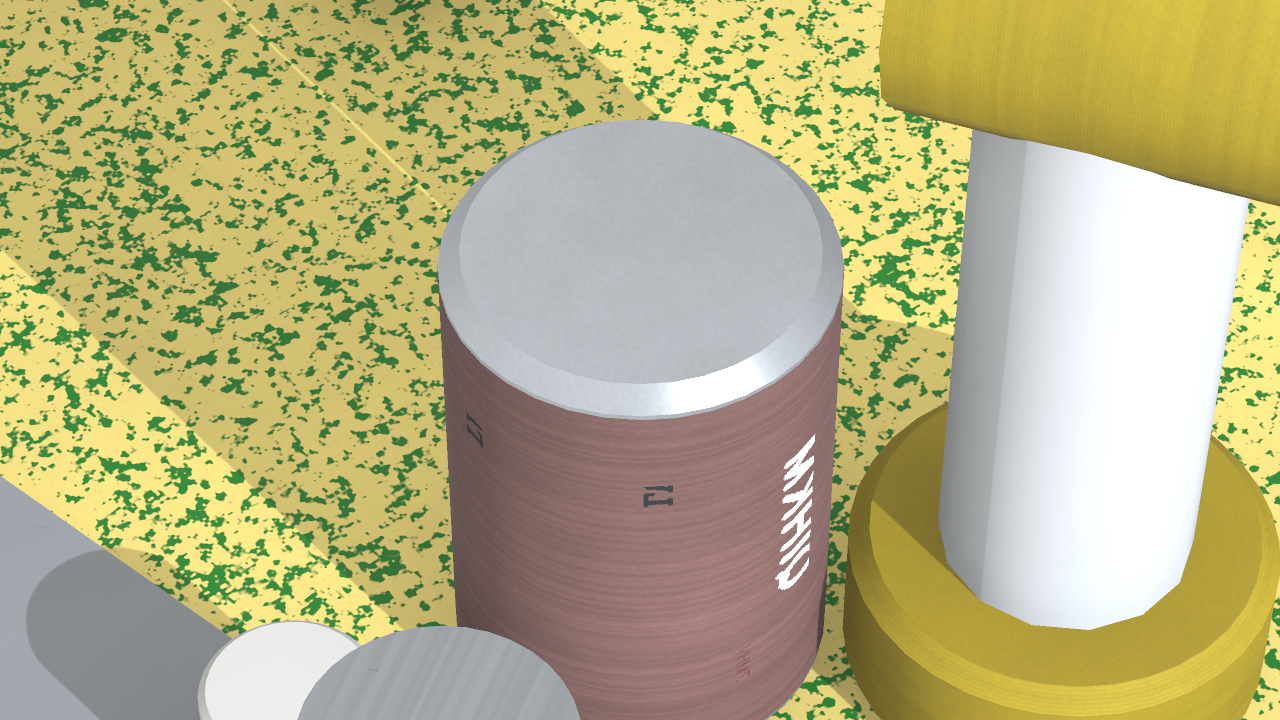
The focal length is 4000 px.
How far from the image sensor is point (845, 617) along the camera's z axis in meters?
0.794

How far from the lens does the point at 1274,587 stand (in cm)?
77.3

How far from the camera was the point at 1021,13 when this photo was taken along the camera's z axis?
64.4 cm

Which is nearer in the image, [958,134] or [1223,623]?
[1223,623]

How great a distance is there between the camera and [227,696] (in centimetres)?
75.1

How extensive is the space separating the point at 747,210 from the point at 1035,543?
0.083 metres

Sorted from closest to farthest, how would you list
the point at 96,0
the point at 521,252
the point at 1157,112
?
the point at 1157,112 < the point at 521,252 < the point at 96,0

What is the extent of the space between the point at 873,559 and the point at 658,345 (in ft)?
0.285

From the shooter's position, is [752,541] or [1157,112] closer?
[1157,112]

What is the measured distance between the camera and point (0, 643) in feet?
2.631

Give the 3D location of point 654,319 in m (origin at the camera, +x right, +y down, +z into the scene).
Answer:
(0.003, -0.007, 0.713)

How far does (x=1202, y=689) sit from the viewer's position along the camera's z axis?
76.0 cm

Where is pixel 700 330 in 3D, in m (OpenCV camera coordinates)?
(0.011, -0.005, 0.712)

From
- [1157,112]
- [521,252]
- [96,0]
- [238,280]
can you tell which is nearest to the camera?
[1157,112]

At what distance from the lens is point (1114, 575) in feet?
2.465

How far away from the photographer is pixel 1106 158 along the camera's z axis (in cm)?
66.7

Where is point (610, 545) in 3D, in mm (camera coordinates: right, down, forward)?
(-5, 34, 731)

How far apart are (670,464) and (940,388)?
0.486ft

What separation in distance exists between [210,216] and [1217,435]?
0.225 meters

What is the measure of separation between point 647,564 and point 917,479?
0.249 feet

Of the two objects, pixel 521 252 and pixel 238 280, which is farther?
pixel 238 280

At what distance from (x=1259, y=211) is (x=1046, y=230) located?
0.210 meters

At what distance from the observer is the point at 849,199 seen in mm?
887
